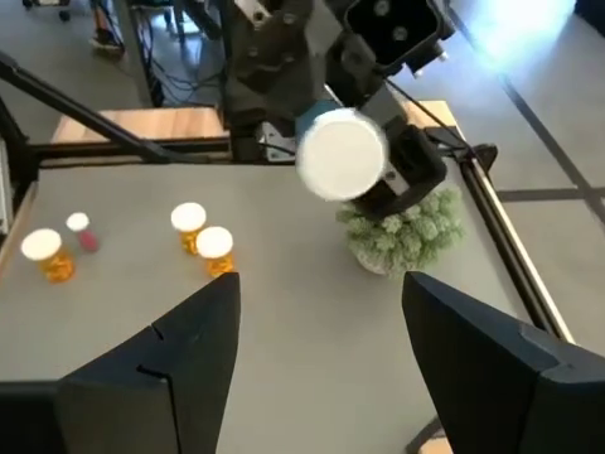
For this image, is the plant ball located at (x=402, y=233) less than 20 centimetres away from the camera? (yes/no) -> no
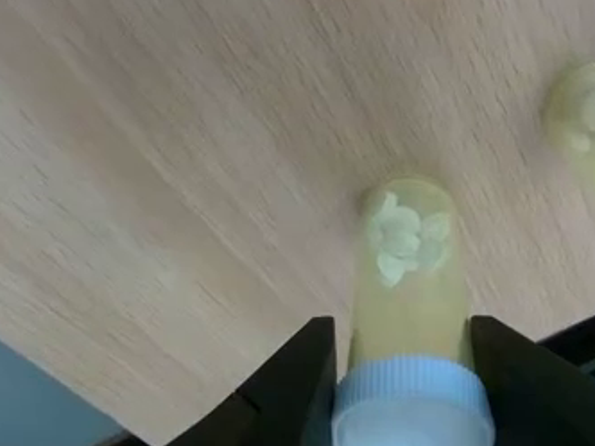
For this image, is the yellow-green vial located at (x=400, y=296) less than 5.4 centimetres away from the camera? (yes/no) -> no
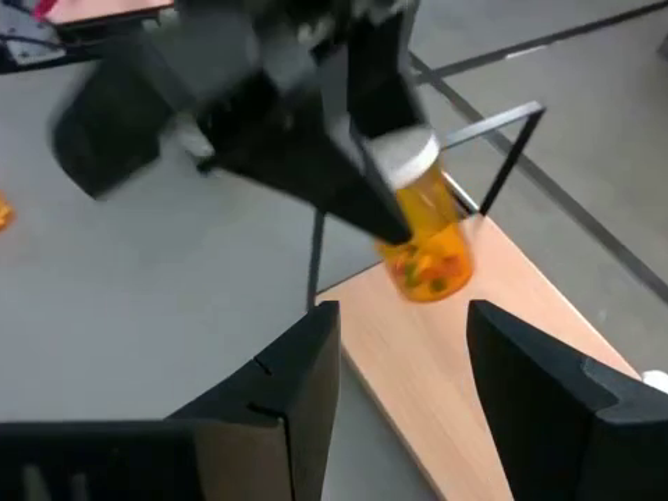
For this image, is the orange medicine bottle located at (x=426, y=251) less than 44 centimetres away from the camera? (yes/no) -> yes
